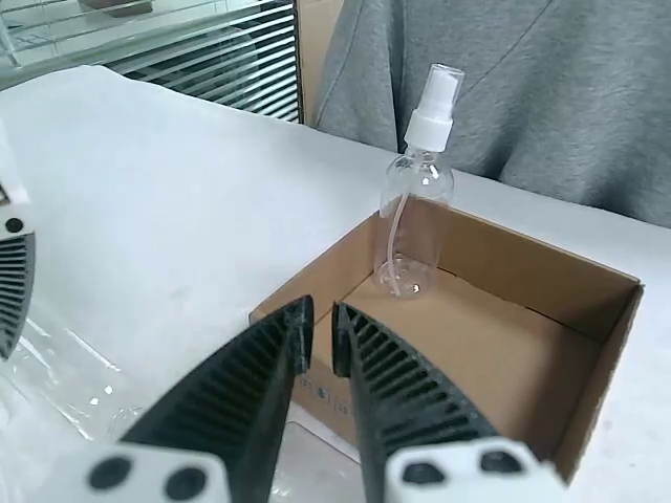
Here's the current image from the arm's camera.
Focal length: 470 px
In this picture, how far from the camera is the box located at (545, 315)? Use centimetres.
The depth is 33.3 centimetres.
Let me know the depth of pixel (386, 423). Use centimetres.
Pixel (386, 423) sits about 9.1 centimetres away.
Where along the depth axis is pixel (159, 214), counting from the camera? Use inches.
Approximately 16.1 inches.
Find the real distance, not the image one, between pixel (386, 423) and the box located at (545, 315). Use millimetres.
That's roughly 277 millimetres.
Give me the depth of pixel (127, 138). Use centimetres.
That's 51.8 centimetres.
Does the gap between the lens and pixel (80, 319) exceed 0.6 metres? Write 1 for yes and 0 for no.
0
